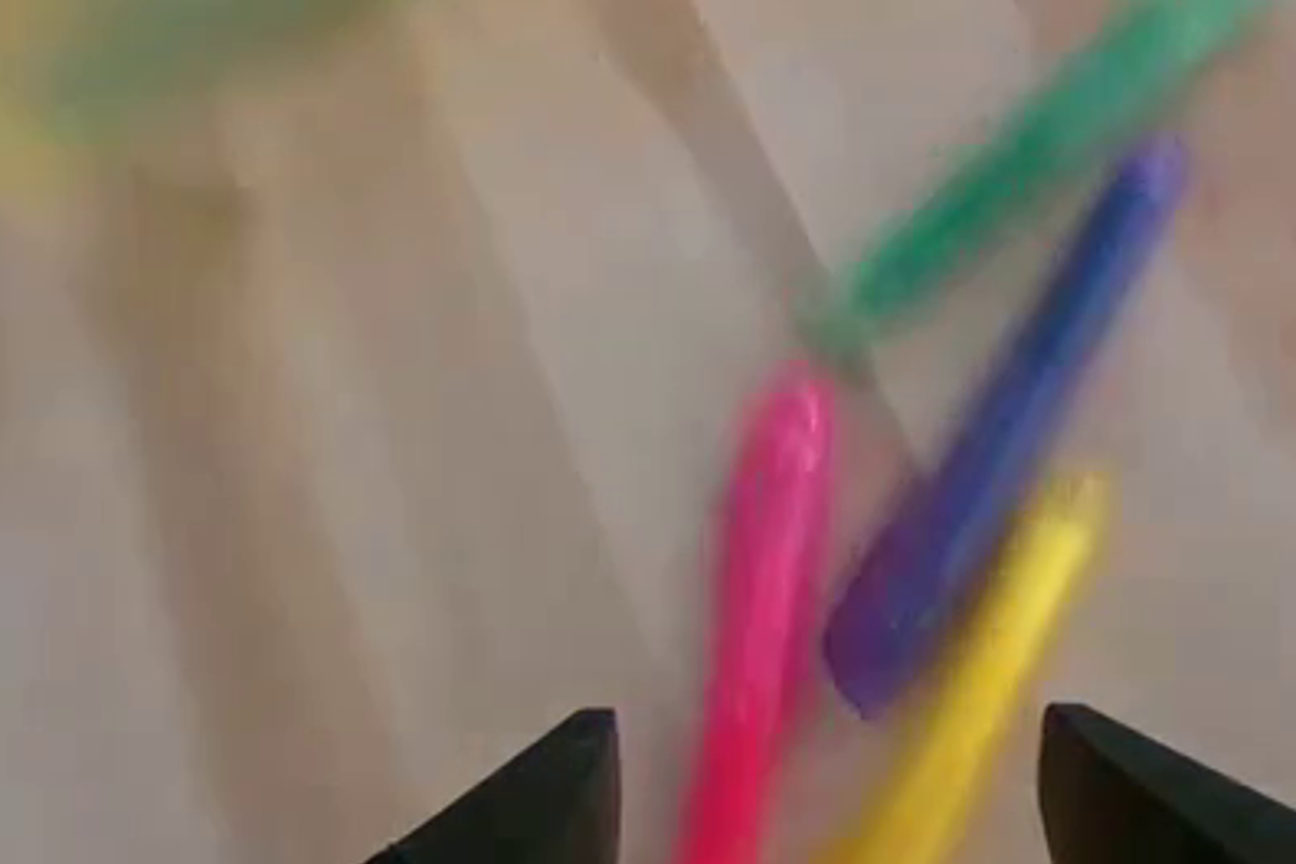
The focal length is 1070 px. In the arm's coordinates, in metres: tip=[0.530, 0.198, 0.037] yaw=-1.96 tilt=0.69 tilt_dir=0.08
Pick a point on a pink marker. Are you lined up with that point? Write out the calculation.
Pink marker: pixel (767, 603)
Going straight down, the gripper lands at: (916, 782)
Gap right in the picture ≈ -0.020 m
Gap up in the picture ≈ 0.025 m
Picture right, in the arm's axes = (cos(yaw), sin(yaw)) = (cos(-1.96), sin(-1.96)) = (-0.379, -0.925)
Picture up, in the arm's axes = (-sin(yaw), cos(yaw)) = (0.925, -0.379)
Move = gap right × picture right + gap up × picture up = -0.020 × (-0.379, -0.925) + 0.025 × (0.925, -0.379) = (0.031, 0.009) m
Target = tip + move = (0.530, 0.198) + (0.031, 0.009) = (0.561, 0.207) m
Length of the move = √(0.031² + 0.009²) = 0.032 m
Lined up (within 0.02 m)? 0.032 ≥ 0.02, so no
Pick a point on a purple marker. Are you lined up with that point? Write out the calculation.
Purple marker: pixel (921, 571)
Going straight down, the gripper lands at: (916, 782)
Gap right in the picture ≈ 0.001 m
Gap up in the picture ≈ 0.029 m
Picture right, in the arm's axes = (cos(yaw), sin(yaw)) = (cos(-1.96), sin(-1.96)) = (-0.379, -0.925)
Picture up, in the arm's axes = (-sin(yaw), cos(yaw)) = (0.925, -0.379)
Move = gap right × picture right + gap up × picture up = 0.001 × (-0.379, -0.925) + 0.029 × (0.925, -0.379) = (0.026, -0.012) m
Target = tip + move = (0.530, 0.198) + (0.026, -0.012) = (0.556, 0.186) m
Length of the move = √(0.026² + (-0.012)²) = 0.029 m
Lined up (within 0.02 m)? 0.029 ≥ 0.02, so no
